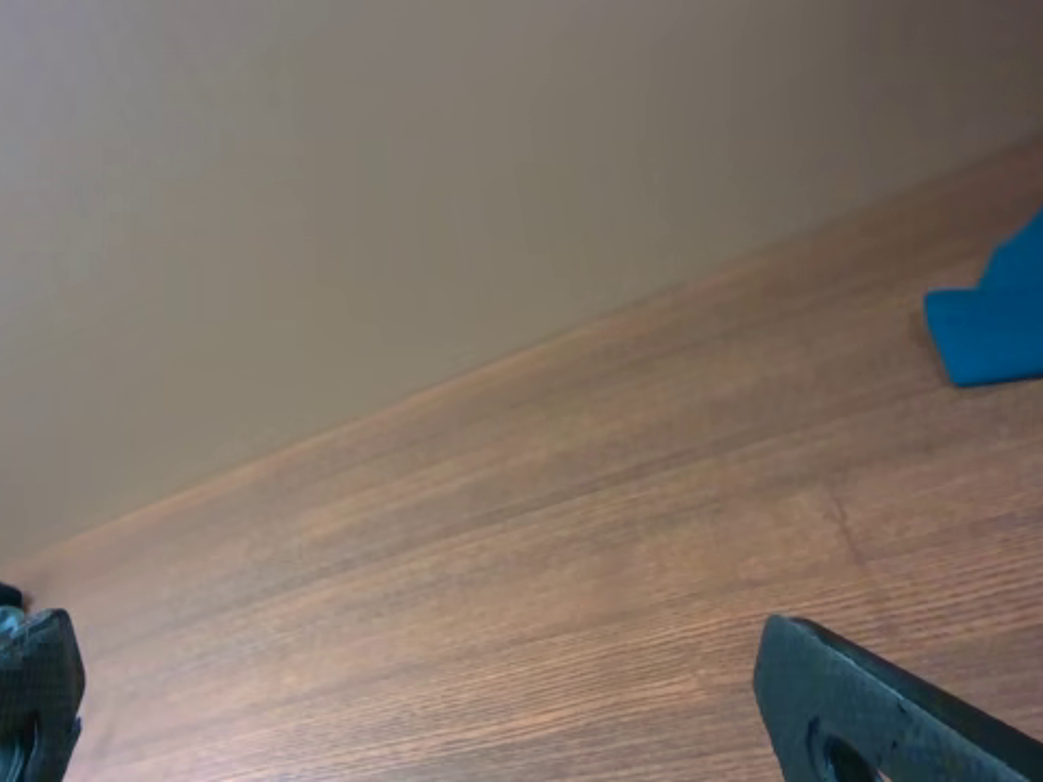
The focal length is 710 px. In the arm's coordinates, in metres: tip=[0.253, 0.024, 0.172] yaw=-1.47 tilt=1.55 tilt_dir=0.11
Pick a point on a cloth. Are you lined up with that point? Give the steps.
Cloth: at (1041, 322)
Going straight down, the gripper lands: below the image
Gap right in the image ≈ 0.241 m
Gap up in the image ≈ 0.253 m
Image right, in the arm's axes = (cos(yaw), sin(yaw)) = (cos(-1.47), sin(-1.47)) = (0.101, -0.995)
Image up, in the arm's axes = (-sin(yaw), cos(yaw)) = (0.995, 0.101)
Move = gap right × image right + gap up × image up = 0.241 × (0.101, -0.995) + 0.253 × (0.995, 0.101) = (0.276, -0.214) m
New position = tip + move = (0.253, 0.024) + (0.276, -0.214) = (0.529, -0.190) m
Length of the move = √(0.276² + (-0.214)²) = 0.349 m
Lined up (within 0.02 m)? 0.349 ≥ 0.02, so no
